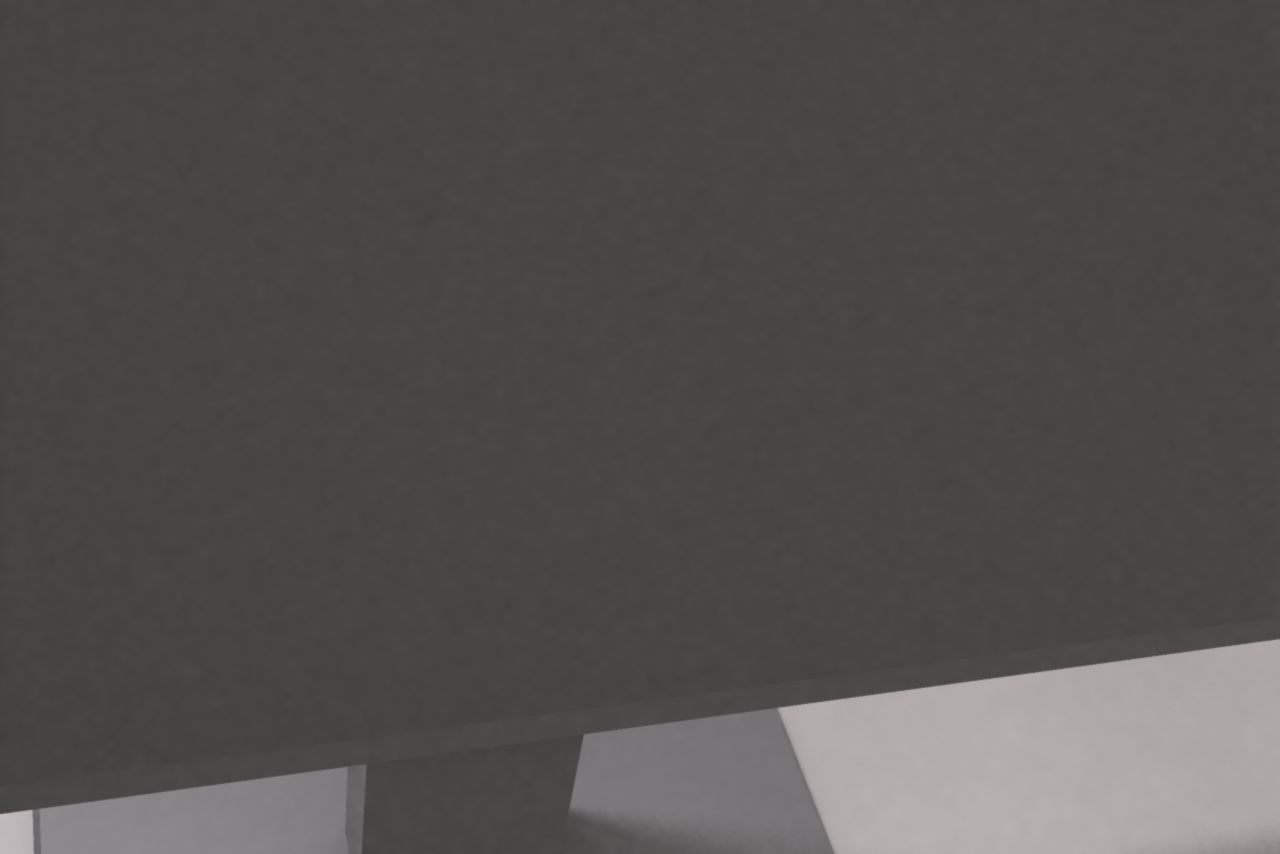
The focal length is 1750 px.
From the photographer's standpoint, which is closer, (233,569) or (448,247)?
(448,247)

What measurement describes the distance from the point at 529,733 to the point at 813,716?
0.520ft

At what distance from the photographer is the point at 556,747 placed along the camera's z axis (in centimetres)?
44.2

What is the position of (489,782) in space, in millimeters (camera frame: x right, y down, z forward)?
(-38, 91, 445)

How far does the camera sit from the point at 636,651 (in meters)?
0.41

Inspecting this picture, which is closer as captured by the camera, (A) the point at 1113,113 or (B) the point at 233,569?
(A) the point at 1113,113

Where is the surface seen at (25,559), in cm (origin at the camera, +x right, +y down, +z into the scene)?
(-11.8, 2.5, 33.4)

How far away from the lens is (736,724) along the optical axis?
534 millimetres

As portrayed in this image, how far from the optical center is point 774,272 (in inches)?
13.13

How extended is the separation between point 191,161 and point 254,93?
0.02 meters

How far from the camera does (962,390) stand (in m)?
0.37

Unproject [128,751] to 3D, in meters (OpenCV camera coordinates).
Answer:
(-0.112, 0.071, 0.383)

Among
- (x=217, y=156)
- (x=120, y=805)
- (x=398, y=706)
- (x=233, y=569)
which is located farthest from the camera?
(x=120, y=805)

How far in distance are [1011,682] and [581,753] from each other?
0.15 metres

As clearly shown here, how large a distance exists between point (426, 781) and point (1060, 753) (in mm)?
222

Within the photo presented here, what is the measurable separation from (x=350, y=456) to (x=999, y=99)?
13.9cm

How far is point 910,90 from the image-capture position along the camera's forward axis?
1.021ft

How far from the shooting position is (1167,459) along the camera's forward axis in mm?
409

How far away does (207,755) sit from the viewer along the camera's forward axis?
39.1 centimetres

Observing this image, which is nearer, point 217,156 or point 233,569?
point 217,156

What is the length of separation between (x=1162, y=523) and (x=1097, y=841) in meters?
0.15

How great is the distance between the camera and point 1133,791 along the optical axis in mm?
549

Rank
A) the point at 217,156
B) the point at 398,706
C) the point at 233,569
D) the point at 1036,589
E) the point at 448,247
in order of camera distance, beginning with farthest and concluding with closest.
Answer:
the point at 1036,589 > the point at 398,706 > the point at 233,569 > the point at 448,247 > the point at 217,156
